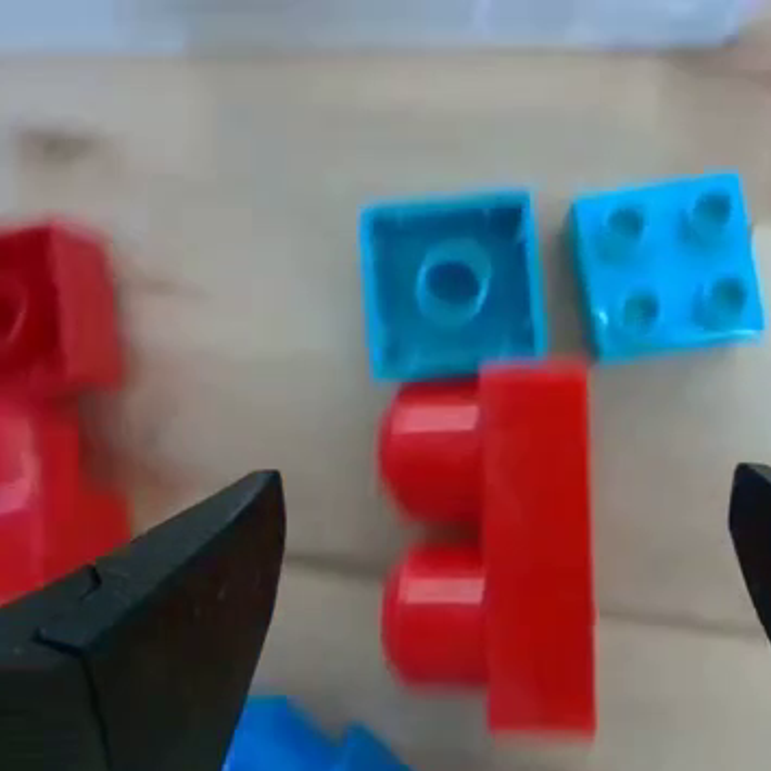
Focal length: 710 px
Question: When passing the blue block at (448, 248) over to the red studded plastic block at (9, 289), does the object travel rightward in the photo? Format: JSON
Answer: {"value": "no"}

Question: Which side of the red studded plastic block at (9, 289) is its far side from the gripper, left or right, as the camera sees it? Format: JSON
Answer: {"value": "left"}

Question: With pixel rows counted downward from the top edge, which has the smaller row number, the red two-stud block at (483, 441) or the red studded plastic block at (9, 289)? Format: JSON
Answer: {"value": "the red studded plastic block"}

